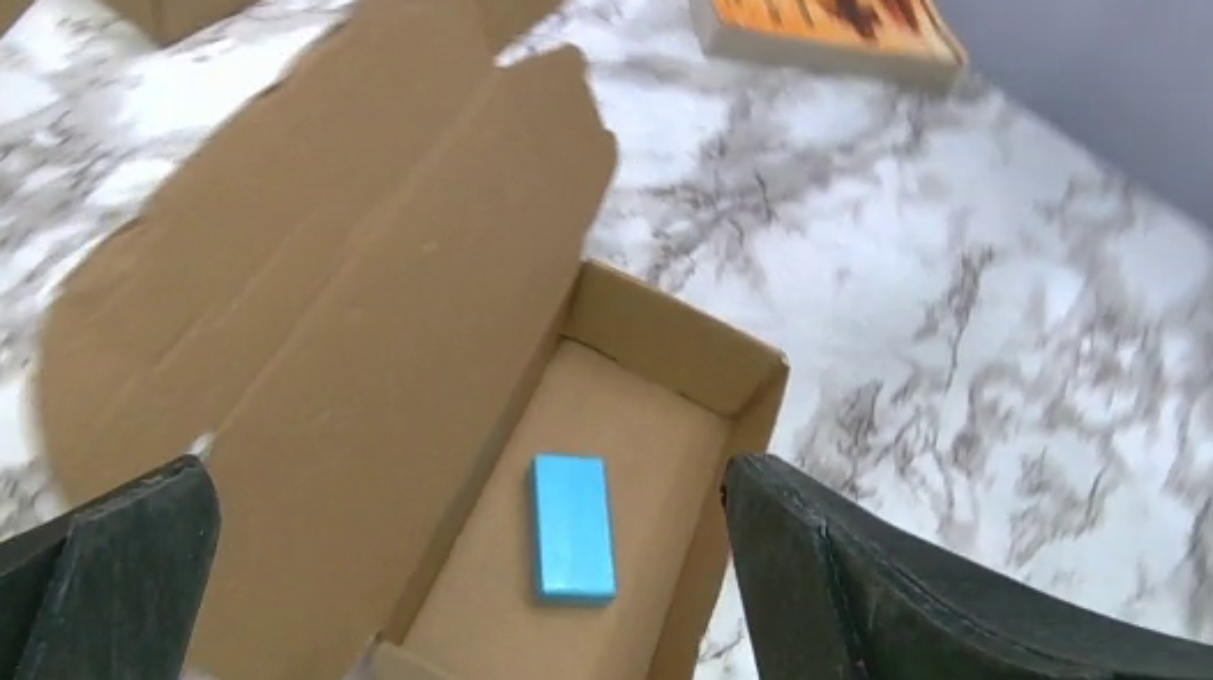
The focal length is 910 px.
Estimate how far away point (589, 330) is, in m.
0.402
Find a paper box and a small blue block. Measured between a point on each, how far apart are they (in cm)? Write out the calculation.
Paper box: at (344, 303), depth ≈ 25.5 cm
Small blue block: at (575, 570), depth ≈ 33.5 cm
Gap in the image plane ≈ 11.7 cm
Depth gap = 33.5 − 25.5 = 8.0 cm
Total distance = √(gap in the image plane² + depth gap²) = √(11.7² + 8.0²) = 14.2 cm
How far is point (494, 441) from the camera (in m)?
0.353
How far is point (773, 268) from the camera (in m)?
0.469
